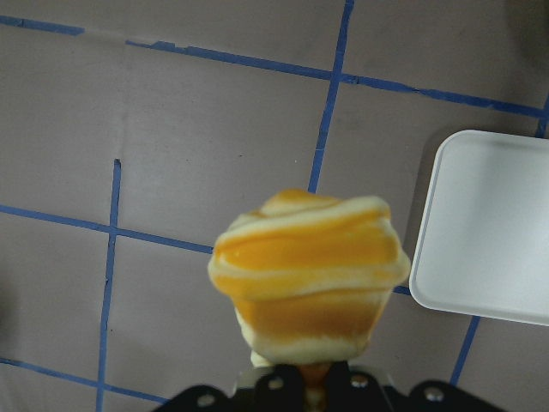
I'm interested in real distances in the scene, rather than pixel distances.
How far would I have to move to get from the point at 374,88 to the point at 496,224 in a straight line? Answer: About 21.8 centimeters.
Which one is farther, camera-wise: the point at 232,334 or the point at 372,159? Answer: The point at 232,334, by depth.
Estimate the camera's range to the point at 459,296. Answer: It's about 49.8 centimeters away.
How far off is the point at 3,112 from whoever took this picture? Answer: Roughly 50.3 centimeters.
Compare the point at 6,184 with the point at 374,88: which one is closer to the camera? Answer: The point at 374,88.
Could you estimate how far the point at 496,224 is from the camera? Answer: That's 47.3 centimeters.
